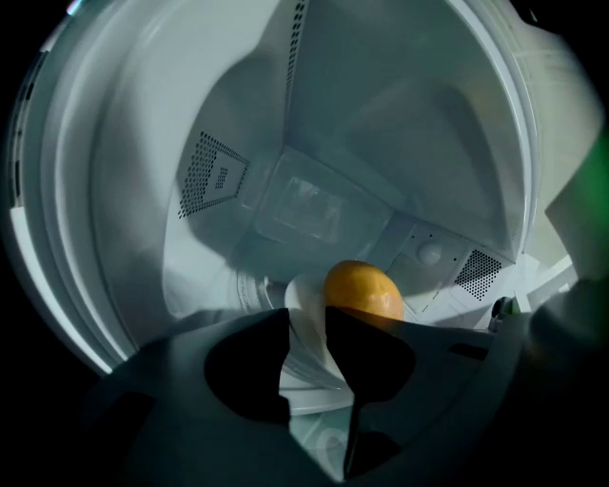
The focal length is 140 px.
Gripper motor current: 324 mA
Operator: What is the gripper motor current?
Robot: The gripper motor current is 324 mA.
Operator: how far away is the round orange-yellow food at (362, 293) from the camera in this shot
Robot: It's about 10.4 cm away.
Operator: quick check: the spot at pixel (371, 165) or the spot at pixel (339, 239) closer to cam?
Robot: That's the spot at pixel (371, 165).
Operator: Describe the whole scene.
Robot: A wide-angle view looks into a white or pale grey cavity with perforated vent panels, likely the inside of a microwave. Dark gripper jaws reach in from the bottom, close to a round orange item and something white. A patch of green shows at the right edge.
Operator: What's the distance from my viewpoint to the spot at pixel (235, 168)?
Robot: Somewhere near 13.8 cm.
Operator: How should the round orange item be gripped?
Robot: Close the jaws gently around its sides so it isn't squashed or sent rolling.
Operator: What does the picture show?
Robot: A gripper reaches into a pale appliance cavity, probably a microwave, with a round orange item that looks like a fruit near its jaws.
